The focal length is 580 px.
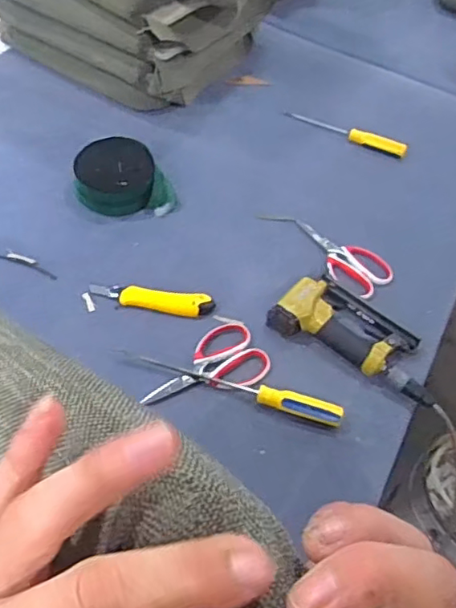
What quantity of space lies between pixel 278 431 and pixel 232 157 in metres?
0.532

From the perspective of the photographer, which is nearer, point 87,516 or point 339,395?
point 87,516

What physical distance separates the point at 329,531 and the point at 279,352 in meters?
0.637

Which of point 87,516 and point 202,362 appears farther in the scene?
point 202,362

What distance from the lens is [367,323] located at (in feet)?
2.827

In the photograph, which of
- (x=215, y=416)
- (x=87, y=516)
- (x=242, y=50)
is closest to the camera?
(x=87, y=516)

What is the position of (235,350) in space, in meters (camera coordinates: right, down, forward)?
(0.011, 0.064, 0.808)

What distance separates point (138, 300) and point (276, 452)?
0.293 metres

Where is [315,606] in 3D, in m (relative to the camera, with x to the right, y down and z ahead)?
(0.025, 0.087, 0.166)

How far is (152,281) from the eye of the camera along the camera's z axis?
0.883m

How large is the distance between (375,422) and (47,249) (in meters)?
0.546

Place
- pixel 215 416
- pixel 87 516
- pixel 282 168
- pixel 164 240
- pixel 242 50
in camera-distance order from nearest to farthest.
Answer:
pixel 87 516, pixel 215 416, pixel 164 240, pixel 282 168, pixel 242 50

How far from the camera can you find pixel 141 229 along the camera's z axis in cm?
93.3

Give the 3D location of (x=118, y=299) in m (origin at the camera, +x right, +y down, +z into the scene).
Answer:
(-0.161, -0.007, 0.845)

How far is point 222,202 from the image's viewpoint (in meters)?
0.973

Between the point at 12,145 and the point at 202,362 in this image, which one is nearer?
the point at 202,362

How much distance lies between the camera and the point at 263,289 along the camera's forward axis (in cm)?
89.7

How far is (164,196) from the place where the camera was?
95.8cm

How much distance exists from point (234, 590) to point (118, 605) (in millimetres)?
33

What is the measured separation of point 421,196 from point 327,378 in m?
0.447

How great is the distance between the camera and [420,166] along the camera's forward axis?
3.619ft

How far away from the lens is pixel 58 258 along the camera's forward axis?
879mm

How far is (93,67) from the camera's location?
107.1 cm
